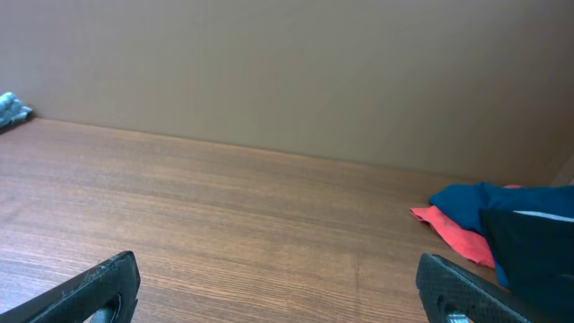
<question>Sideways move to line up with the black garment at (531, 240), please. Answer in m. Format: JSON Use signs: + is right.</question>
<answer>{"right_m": 0.296}</answer>
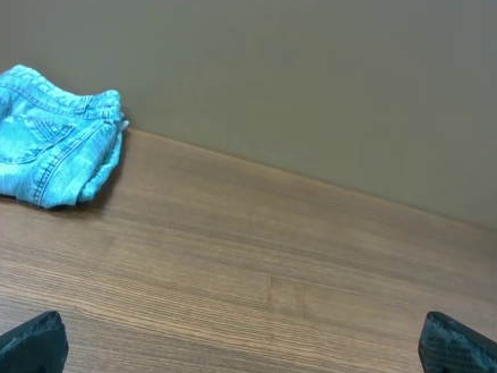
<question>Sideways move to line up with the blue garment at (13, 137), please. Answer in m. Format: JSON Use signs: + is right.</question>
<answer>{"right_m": -0.273}</answer>
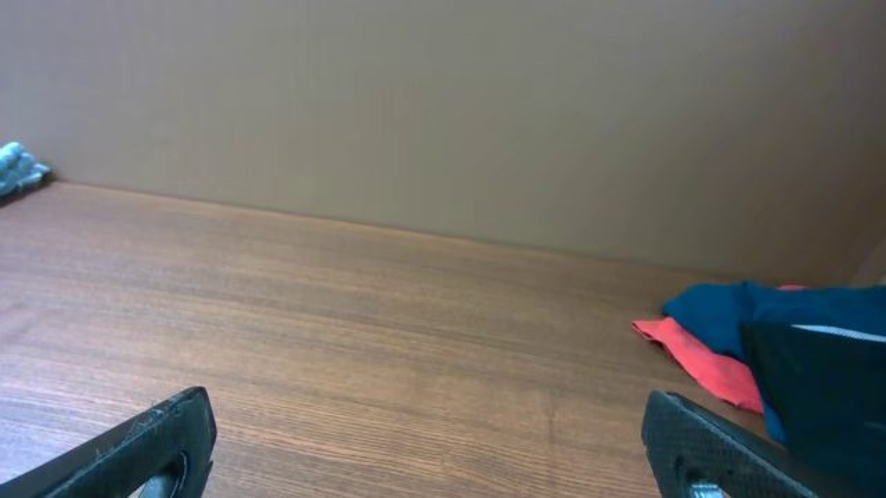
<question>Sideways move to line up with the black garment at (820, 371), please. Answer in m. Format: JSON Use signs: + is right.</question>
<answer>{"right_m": 0.296}</answer>
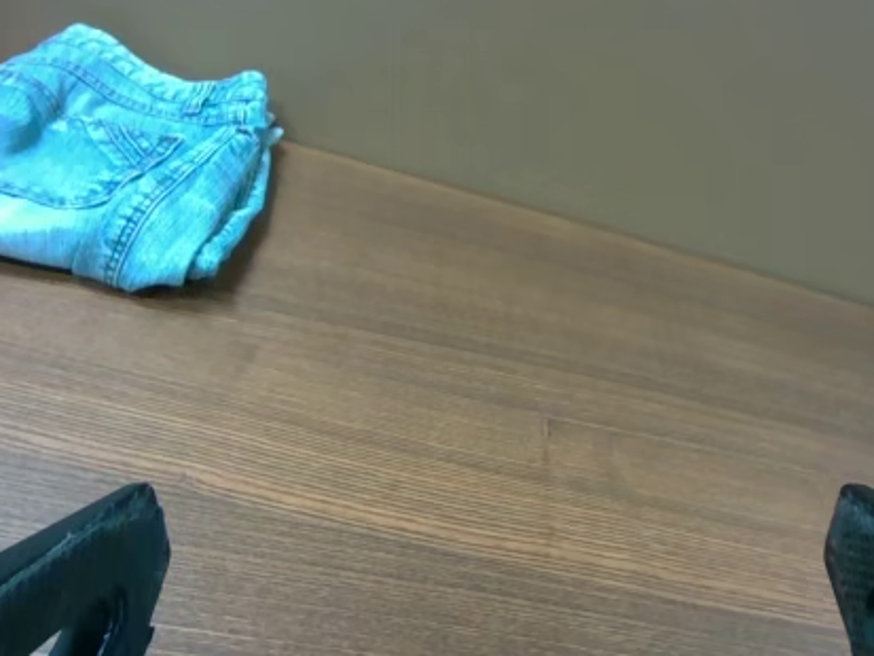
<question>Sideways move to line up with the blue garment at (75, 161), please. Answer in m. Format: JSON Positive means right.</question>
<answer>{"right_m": -0.263}</answer>
